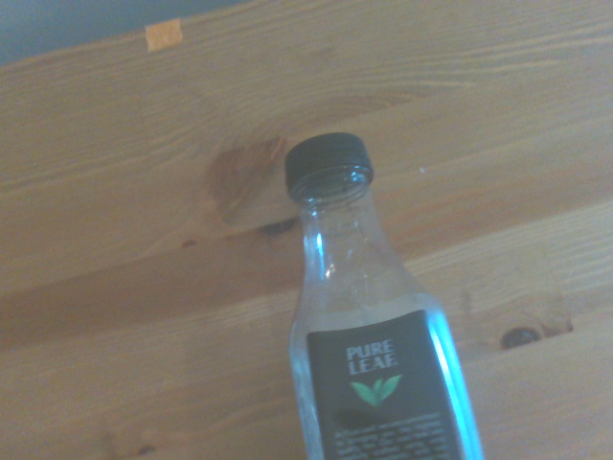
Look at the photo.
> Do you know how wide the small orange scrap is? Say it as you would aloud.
two centimetres
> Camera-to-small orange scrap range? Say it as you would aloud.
thirty-four centimetres
